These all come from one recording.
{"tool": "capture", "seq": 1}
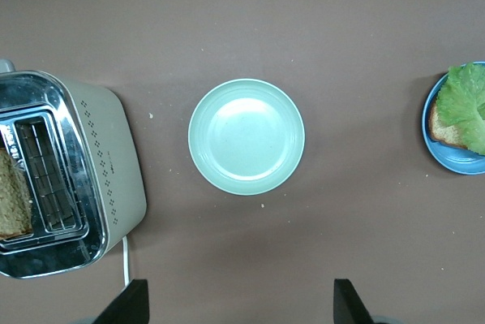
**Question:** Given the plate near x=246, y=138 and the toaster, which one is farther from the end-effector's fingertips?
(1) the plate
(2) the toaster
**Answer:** 1

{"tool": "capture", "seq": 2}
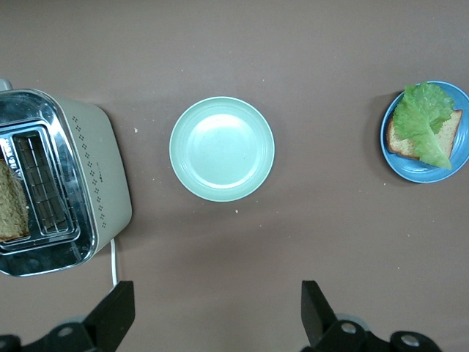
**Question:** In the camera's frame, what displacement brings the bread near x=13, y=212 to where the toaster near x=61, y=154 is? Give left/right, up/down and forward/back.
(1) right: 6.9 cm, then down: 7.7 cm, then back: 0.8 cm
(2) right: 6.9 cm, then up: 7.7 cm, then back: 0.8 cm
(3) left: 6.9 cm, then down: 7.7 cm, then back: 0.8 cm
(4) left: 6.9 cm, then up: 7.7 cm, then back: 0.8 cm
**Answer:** 2

